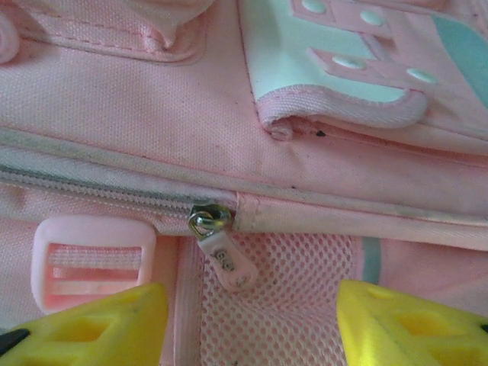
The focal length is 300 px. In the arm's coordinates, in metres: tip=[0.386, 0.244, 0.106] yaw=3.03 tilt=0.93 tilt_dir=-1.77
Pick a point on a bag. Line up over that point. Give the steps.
Bag: pixel (227, 242)
Spot straight below the gripper: (244, 303)
Gap right in the picture ≈ -0.007 m
Gap up in the picture ≈ 0.018 m
Picture right, in the arm's axes = (cos(yaw), sin(yaw)) = (cos(3.03), sin(3.03)) = (-0.994, 0.111)
Picture up, in the arm's axes = (-sin(yaw), cos(yaw)) = (-0.111, -0.994)
Move = gap right × picture right + gap up × picture up = -0.007 × (-0.994, 0.111) + 0.018 × (-0.111, -0.994) = (0.005, -0.019) m
New position = tip + move = (0.386, 0.244) + (0.005, -0.019) = (0.391, 0.225) m
Distance to move = √(0.005² + (-0.019)²) = 0.01965 m
Lined up before the move (within 0.02 m)? 0.01965 < 0.02, so yes
